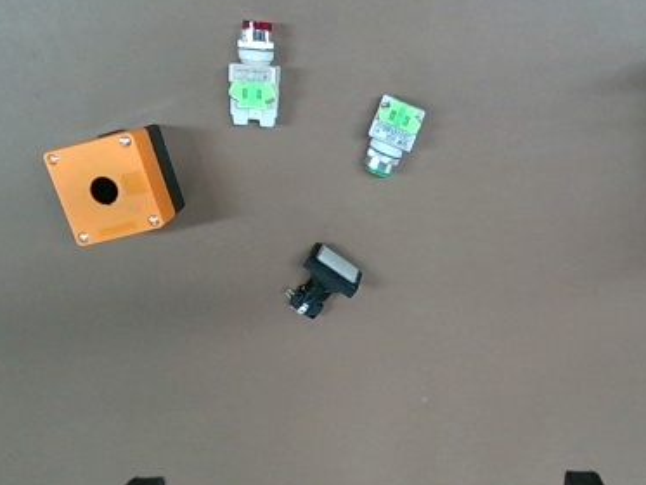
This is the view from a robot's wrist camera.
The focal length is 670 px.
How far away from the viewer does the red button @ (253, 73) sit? approximately 54.0 cm
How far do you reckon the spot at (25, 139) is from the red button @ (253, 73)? approximately 20.9 cm
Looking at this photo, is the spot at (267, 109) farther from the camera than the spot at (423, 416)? no
